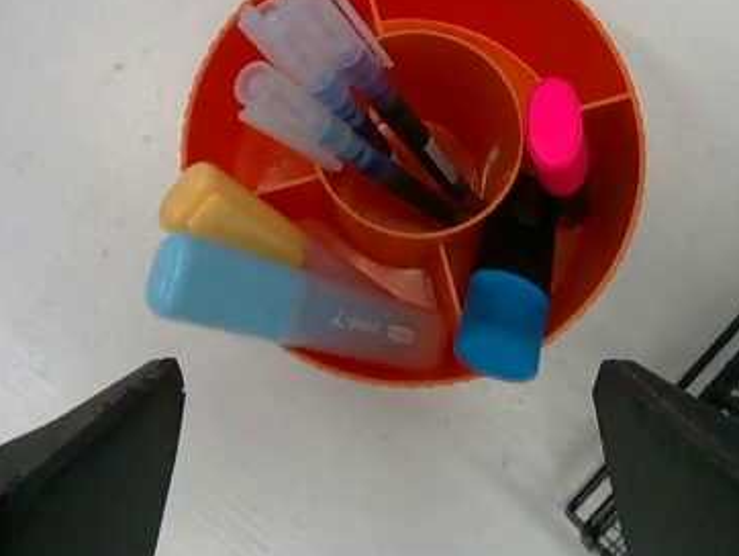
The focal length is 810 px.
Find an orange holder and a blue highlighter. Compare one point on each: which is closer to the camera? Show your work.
Orange holder: at (472, 19), depth: about 29.2 cm
Blue highlighter: at (507, 295), depth: about 23.9 cm
Compare the depths: 23.9 < 29.2
Closer: blue highlighter
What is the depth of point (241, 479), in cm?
33.7
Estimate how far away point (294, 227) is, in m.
0.256
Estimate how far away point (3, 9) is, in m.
0.354
